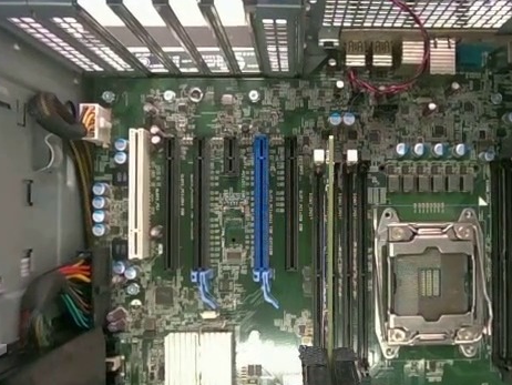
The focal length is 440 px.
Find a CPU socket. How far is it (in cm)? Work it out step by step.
Position in the image: (432, 301)
Edge pixels: (429, 222), (434, 344)
Apparent span = sqrt((434 - 429)^2 + (344 - 222)^2) = 122 px
True span: about 8.4 cm
Depth = focal length * true span / apparent span = 440 * 8.4 / 122 = 30.3 cm
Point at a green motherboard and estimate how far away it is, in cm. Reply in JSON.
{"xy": [284, 173], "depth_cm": 30.2}
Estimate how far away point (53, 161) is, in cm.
25.2
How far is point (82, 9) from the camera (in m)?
0.201
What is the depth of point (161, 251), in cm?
29.9
